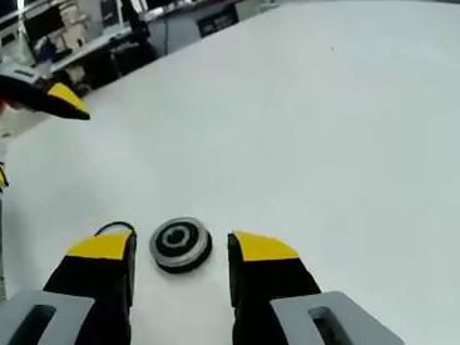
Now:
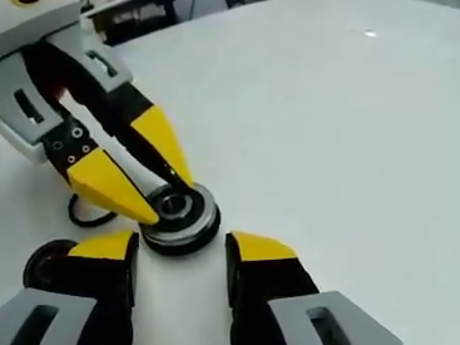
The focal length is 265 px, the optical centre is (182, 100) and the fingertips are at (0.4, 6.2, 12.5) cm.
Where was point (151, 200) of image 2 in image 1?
[158, 233]
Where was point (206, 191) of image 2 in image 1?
[200, 220]
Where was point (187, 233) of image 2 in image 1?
[188, 256]
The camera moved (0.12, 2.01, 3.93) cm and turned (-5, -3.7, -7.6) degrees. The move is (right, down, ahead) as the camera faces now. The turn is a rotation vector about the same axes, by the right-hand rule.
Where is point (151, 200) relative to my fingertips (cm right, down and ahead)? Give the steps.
In image 1: (158, 233)
Lens distortion: too large to triangulate
Estimated depth ≈ 13.5 cm
Right of the camera ≈ -1.7 cm
Down from the camera ≈ 5.3 cm
From the fingertips = (right, down, depth) - fingertips = (-1.7, 5.3, 13.5) - (0.4, 6.2, 12.5) = (-2.1, -0.9, 1.0) cm
Between the fingers? maybe
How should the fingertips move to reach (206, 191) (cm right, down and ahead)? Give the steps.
In image 1: (200, 220)
Lens distortion: too large to triangulate
Estimated depth ≈ 13.5 cm
Right of the camera ≈ 1.2 cm
Down from the camera ≈ 4.8 cm
From the fingertips = (right, down, depth) - fingertips = (1.2, 4.8, 13.5) - (0.4, 6.2, 12.5) = (0.8, -1.4, 1.0) cm
Between the fingers? maybe
